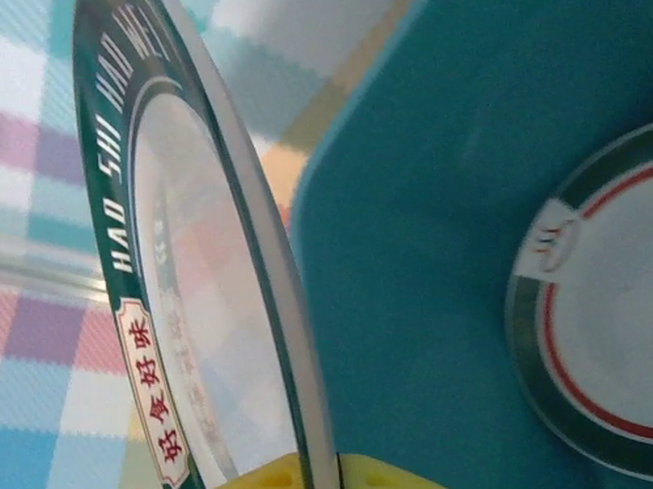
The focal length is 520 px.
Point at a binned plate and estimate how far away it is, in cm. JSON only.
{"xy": [624, 303], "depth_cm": 27.7}
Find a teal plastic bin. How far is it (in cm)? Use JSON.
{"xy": [511, 75], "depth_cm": 25.9}
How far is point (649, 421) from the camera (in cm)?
24.9
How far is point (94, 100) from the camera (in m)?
0.154
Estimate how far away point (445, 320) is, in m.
0.309
